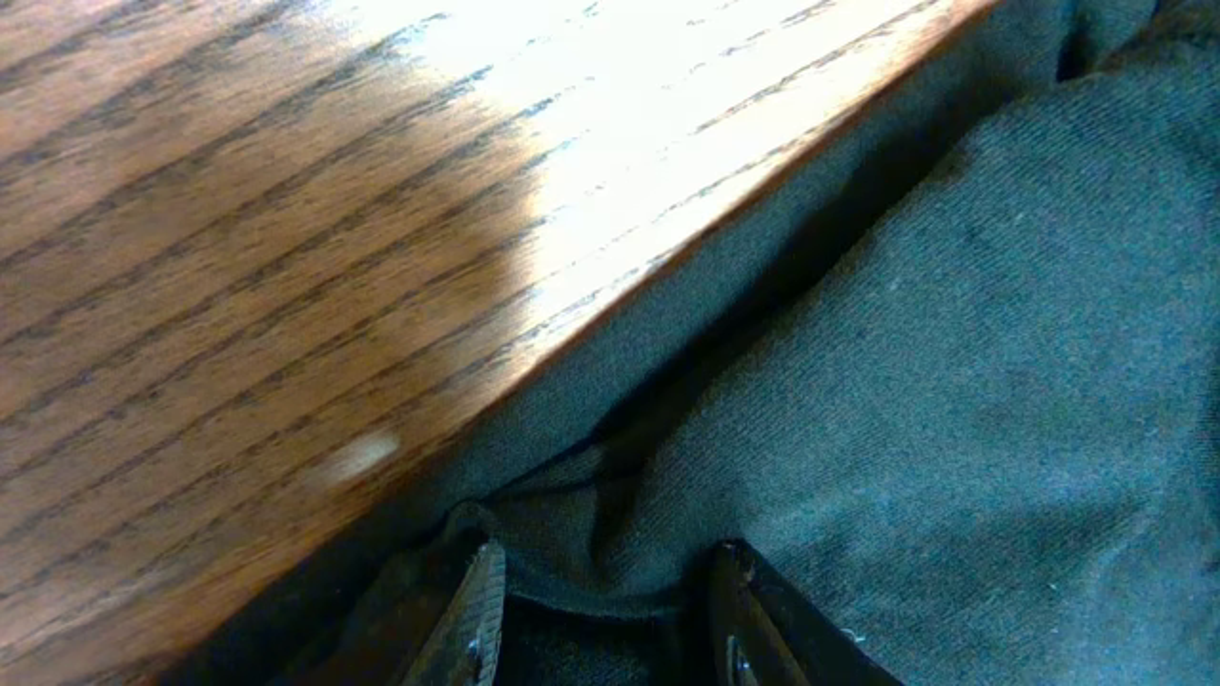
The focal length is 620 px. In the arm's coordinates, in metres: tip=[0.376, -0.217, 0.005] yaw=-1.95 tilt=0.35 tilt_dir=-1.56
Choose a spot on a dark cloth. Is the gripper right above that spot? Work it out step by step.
Dark cloth: pixel (915, 382)
Spot straight below the gripper: (595, 542)
Error right in the image: about 0.058 m
Error up in the image: about 0.022 m
Image right, in the arm's axes = (cos(yaw), sin(yaw)) = (cos(-1.95), sin(-1.95)) = (-0.370, -0.929)
Image up, in the arm's axes = (-sin(yaw), cos(yaw)) = (0.929, -0.370)
Move = error right * image right + error up * image up = 0.058 * (-0.370, -0.929) + 0.022 * (0.929, -0.370) = (-0.001, -0.062) m
Goal = tip + move = (0.376, -0.217) + (-0.001, -0.062) = (0.375, -0.279) m
Length of the move = sqrt((-0.001)^2 + (-0.062)^2) = 0.062 m
Lined up (within 0.02 m)? 0.062 >= 0.02, so no
